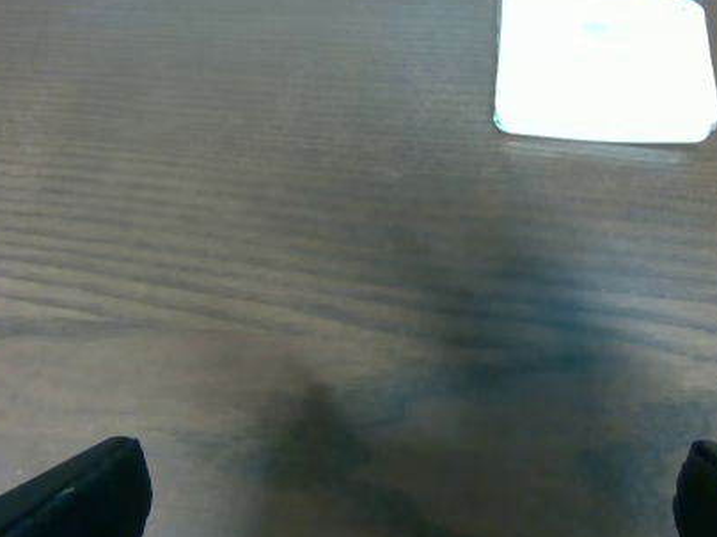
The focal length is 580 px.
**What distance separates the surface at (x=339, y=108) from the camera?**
Approximately 23.4 centimetres

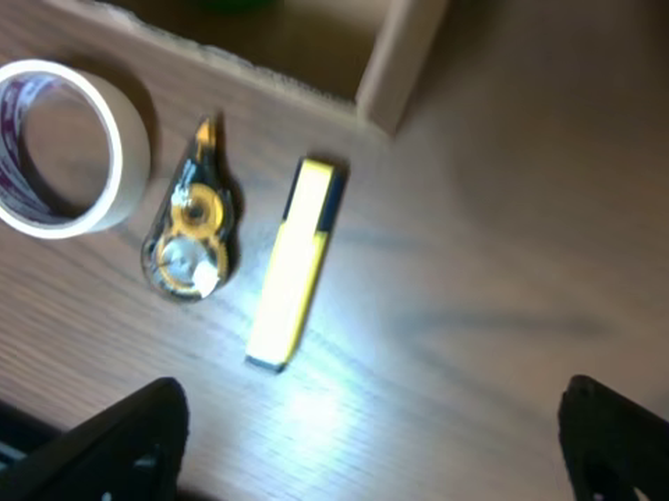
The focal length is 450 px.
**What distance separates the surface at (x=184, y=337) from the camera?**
Approximately 27.2 centimetres

